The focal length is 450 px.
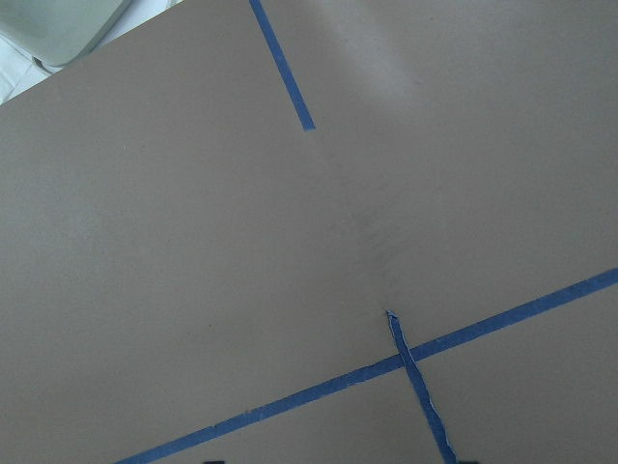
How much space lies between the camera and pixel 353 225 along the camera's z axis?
0.372 meters

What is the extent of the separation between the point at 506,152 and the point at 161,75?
333 mm

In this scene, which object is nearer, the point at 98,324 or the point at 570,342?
the point at 570,342

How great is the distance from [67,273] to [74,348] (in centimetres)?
7.3

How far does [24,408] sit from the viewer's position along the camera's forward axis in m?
0.419

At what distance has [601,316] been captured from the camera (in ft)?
1.030

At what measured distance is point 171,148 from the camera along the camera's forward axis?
43.3 cm

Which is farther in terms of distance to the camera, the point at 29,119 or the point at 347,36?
the point at 29,119

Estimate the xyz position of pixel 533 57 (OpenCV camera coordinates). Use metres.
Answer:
(0.180, -0.143, 0.361)

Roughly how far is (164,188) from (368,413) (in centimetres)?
26.9

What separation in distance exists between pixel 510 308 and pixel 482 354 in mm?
39

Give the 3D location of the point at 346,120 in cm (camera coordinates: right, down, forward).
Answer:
(3.2, -10.0, 39.2)

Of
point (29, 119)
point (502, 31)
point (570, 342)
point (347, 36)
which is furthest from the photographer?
point (29, 119)

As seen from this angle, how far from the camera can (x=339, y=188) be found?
382 millimetres

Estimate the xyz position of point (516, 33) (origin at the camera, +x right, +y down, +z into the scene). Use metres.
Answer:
(0.170, -0.165, 0.368)

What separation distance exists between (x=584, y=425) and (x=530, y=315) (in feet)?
0.260

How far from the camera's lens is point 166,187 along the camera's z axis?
42.6 centimetres

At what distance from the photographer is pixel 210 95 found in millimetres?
433

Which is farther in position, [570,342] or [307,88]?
[307,88]

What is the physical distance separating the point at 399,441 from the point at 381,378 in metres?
0.046

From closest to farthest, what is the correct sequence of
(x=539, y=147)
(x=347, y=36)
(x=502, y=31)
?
(x=539, y=147) → (x=502, y=31) → (x=347, y=36)

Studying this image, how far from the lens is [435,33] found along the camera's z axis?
386 mm

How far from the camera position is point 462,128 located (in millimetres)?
365
